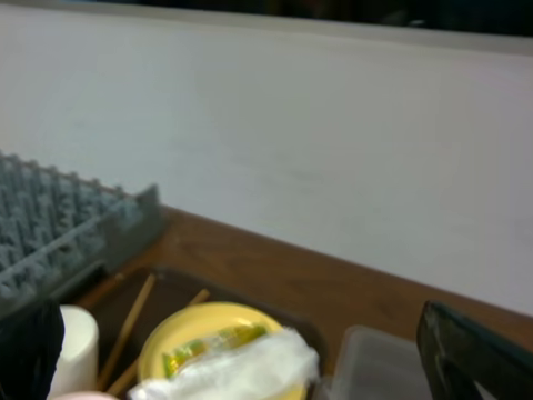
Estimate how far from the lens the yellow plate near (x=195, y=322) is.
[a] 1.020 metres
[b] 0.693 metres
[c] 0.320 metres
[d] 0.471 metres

d

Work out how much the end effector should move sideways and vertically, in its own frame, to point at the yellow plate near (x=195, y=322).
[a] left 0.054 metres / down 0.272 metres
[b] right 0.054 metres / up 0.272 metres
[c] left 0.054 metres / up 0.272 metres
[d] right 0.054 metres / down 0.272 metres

a

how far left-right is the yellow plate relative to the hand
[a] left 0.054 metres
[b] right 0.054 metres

a

